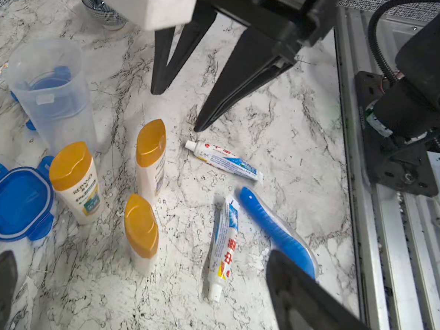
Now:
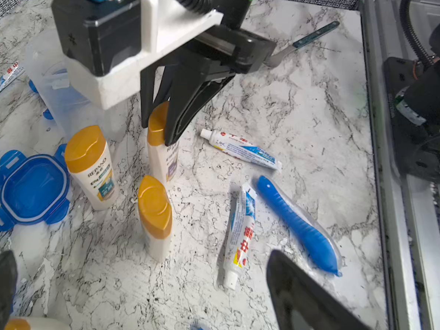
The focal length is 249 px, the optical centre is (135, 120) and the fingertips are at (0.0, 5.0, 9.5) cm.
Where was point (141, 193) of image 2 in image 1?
[128, 212]
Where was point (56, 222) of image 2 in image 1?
[39, 238]
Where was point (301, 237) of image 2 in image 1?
[281, 247]
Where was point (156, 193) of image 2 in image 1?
[142, 211]
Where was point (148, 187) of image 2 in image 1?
[135, 206]
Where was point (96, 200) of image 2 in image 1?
[81, 214]
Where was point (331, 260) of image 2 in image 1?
[309, 269]
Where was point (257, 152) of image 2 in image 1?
[240, 163]
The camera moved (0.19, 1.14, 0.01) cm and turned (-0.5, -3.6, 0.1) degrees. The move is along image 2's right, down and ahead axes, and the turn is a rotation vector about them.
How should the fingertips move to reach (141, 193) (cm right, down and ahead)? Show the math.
In image 1: (128, 212)
Lens distortion: small, but non-square pixels can throw off triangulation
Depth ~ 18.2 cm
Right of the camera ~ 0.5 cm
Down from the camera ~ 4.9 cm
From the fingertips = (right, down, depth) - fingertips = (0.5, 4.9, 18.2) - (0.0, 5.0, 9.5) = (0.5, -0.1, 8.7) cm
Would the fingertips close on that exact spot? no
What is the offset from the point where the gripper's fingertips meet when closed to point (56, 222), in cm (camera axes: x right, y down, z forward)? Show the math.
In image 1: (39, 238)
Lens distortion: small, but non-square pixels can throw off triangulation
Depth ~ 28.1 cm
Right of the camera ~ -9.0 cm
Down from the camera ~ 10.8 cm
From the fingertips = (right, down, depth) - fingertips = (-9.0, 10.8, 28.1) - (0.0, 5.0, 9.5) = (-9.0, 5.8, 18.6) cm
Would the fingertips close on that exact spot? no
